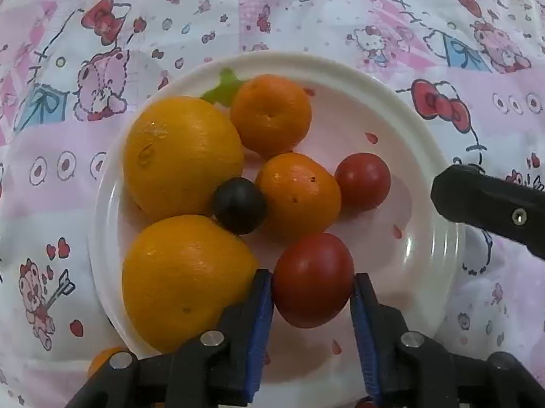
[request] Which way, leftward or rightward in the camera's view, must the smaller tomato @ (362, 181) be slid to knock into the big orange @ (186, 277)?
[reply] leftward
[request] One statement says the white plate @ (429, 163) is right of the image centre; another says it is left. Which should be rejected, the first or the second?
[reply] the second
[request] With y measured upward from the image's bottom edge, which of the dark plum or the red tomato @ (314, 280) comes first when sorting by y ascending?
[reply] the red tomato
[request] Turning the picture a quarter turn clockwise, is the red tomato @ (314, 280) then above or below the big orange @ (186, 277)?
[reply] below
[request] If the dark plum stays put and the smaller tomato @ (362, 181) is nudged so they separate, which way is the smaller tomato @ (362, 181) nudged, right or left, as the camera sees it?
[reply] right
